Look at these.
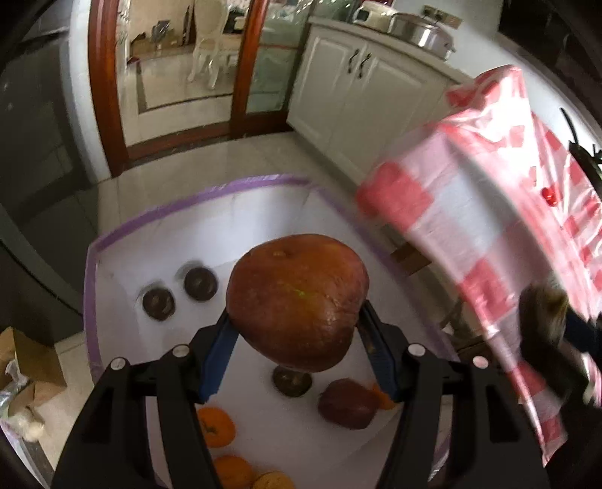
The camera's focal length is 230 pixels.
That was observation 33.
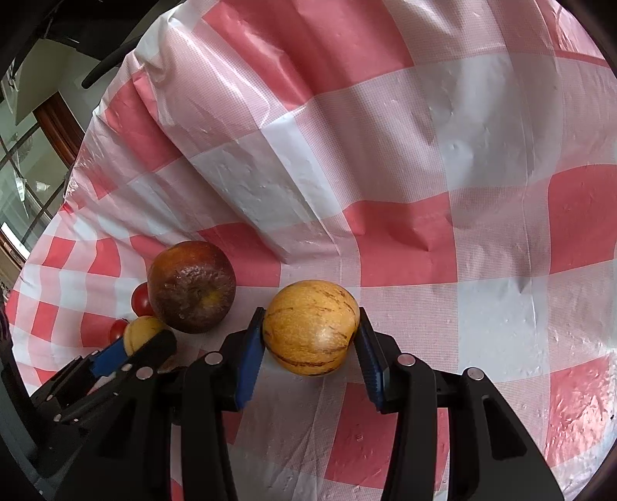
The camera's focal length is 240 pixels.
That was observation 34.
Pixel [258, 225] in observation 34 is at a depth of 0.127 m.
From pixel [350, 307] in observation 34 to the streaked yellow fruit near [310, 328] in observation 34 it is 0.020 m.
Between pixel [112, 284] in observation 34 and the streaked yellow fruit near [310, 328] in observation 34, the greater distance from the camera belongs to pixel [112, 284] in observation 34.
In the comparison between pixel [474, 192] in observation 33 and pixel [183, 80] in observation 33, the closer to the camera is pixel [474, 192] in observation 33.
